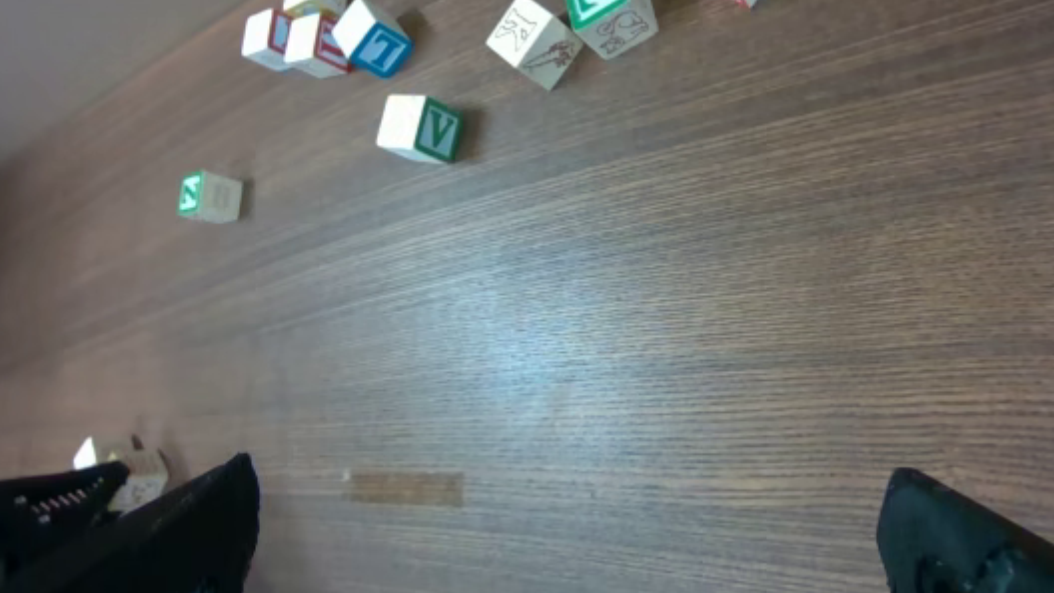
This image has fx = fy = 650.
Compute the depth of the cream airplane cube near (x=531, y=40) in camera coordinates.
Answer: Roughly 12.0 inches.
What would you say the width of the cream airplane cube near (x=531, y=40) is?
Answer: 1.6 inches
